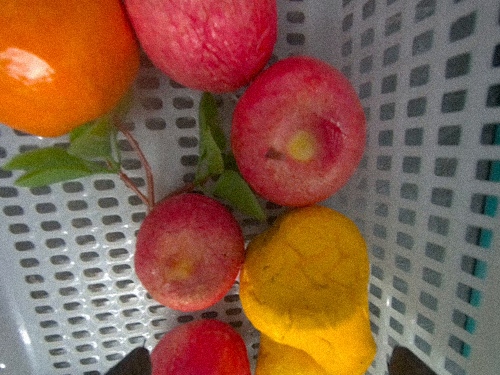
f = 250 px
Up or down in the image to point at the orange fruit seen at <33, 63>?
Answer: up
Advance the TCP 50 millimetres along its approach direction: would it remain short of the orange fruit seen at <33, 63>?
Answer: no
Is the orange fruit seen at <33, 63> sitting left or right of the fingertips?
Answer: left
